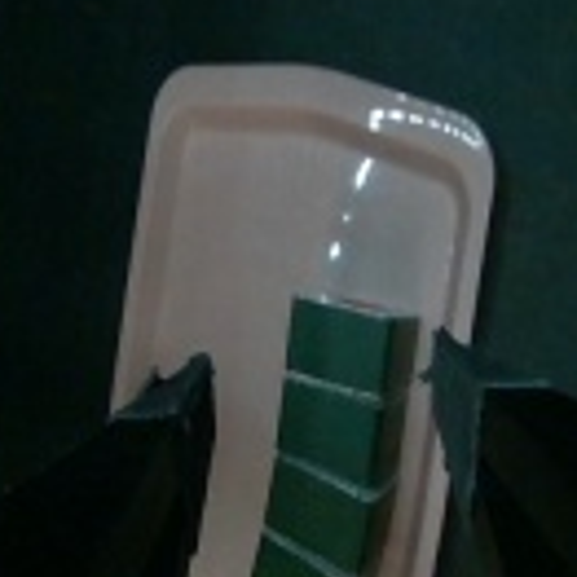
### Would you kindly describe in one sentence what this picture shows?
A row of green blocks sits in a shiny pale pink tray on a dark surface, with dark gripper fingers on either side.

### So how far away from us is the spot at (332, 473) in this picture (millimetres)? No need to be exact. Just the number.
253

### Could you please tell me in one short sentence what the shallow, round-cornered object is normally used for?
It is normally used for holding or carrying small items.

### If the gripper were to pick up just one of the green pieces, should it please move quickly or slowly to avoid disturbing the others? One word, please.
Slowly

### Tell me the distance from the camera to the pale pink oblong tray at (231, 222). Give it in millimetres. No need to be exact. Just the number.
317

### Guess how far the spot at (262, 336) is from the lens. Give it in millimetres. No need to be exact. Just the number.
309

